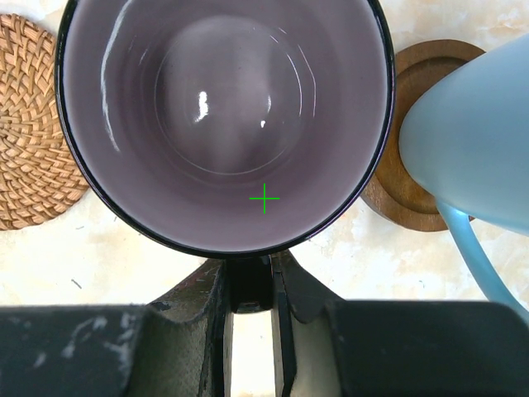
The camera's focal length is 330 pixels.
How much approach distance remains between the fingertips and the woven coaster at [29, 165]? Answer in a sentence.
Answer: Ignoring sideways offset, the woven coaster at [29, 165] is ahead of the fingertips along the gripper's pointing direction by 0.04m.
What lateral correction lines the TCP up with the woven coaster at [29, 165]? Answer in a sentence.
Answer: The side-to-side move that centers the gripper on the woven coaster at [29, 165] is 0.12m left.
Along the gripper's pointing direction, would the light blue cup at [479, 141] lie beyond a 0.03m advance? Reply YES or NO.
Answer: NO
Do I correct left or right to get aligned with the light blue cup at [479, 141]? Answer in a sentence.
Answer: Relative to the gripper, the light blue cup at [479, 141] is on the right.
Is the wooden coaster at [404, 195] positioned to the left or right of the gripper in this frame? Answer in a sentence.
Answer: The lateral correction needed for the wooden coaster at [404, 195] is to the right.
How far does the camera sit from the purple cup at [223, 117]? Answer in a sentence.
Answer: In camera coordinates, the purple cup at [223, 117] has a depth of 0.12m.
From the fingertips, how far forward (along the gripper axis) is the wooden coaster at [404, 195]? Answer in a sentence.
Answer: Projected onto the approach axis, the distance from the fingertips to the wooden coaster at [404, 195] comes to 0.05m.
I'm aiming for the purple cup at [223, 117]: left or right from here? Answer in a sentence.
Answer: Horizontally, the purple cup at [223, 117] is offset from the gripper to the left.
